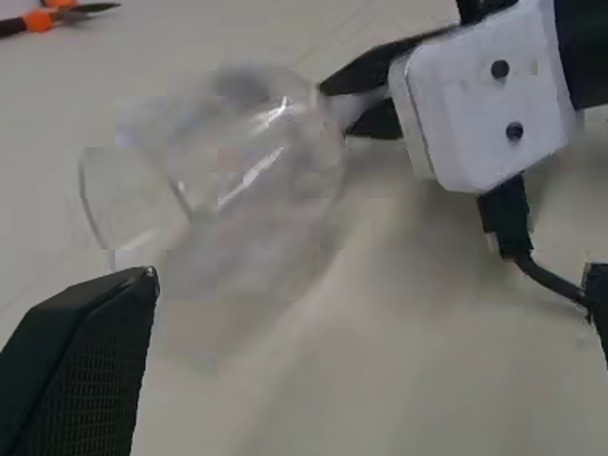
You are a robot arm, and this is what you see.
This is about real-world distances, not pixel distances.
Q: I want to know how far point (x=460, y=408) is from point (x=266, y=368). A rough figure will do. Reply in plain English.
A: Roughly 67 mm in a straight line.
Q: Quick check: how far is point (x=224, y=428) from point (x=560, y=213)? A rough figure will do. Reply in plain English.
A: Somewhere around 157 mm.
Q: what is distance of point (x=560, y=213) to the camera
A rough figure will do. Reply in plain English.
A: Somewhere near 255 mm.
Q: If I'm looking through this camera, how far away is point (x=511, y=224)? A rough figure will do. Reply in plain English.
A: It's roughly 218 mm from the lens.
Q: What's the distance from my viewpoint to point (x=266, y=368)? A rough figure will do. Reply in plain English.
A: I'd say 218 mm.
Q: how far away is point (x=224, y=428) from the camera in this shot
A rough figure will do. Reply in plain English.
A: Close to 201 mm.
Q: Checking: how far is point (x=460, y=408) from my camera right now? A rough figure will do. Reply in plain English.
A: It's about 192 mm away.
